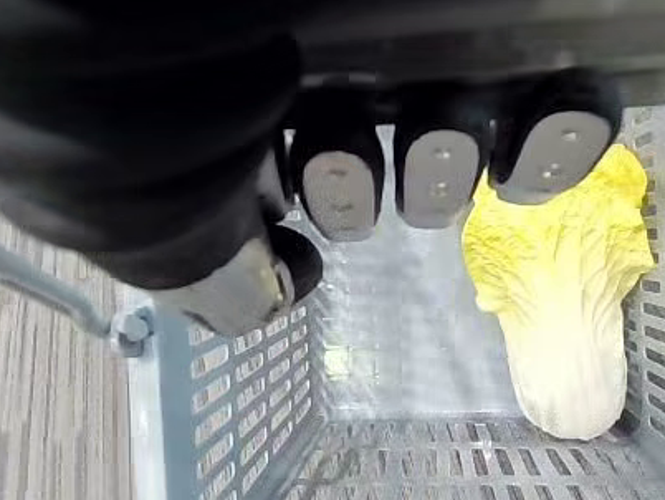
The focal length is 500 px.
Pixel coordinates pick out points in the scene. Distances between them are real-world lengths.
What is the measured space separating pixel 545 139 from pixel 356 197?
3.4 centimetres

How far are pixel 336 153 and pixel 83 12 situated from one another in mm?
48

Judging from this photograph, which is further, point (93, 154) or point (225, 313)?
point (225, 313)

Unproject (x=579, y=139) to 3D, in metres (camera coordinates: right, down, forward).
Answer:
(0.041, -0.018, 0.084)

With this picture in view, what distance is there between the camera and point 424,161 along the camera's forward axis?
0.296 feet

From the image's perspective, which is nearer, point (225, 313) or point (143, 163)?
point (143, 163)

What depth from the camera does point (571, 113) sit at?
78 millimetres

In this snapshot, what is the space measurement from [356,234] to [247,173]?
0.044 meters

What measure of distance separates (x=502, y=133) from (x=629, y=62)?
0.023m

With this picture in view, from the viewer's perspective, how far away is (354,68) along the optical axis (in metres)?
0.077

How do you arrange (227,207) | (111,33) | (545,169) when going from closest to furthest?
(111,33) → (227,207) → (545,169)

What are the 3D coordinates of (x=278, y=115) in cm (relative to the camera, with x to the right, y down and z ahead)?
(-0.7, -1.7, 6.1)

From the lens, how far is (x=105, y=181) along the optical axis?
0.172 feet

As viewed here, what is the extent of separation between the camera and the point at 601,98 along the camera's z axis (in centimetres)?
7.8

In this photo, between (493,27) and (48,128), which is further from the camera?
(493,27)

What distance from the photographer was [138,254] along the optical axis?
0.065m

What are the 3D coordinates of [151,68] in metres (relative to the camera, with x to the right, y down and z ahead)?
(-0.017, -0.017, 0.048)

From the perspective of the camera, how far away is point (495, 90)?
0.272 feet

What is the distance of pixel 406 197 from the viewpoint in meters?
0.101

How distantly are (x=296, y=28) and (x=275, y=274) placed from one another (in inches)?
1.85

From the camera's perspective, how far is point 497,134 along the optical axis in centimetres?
9.3

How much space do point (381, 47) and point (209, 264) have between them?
0.041 meters

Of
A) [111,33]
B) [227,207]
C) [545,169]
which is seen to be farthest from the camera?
[545,169]
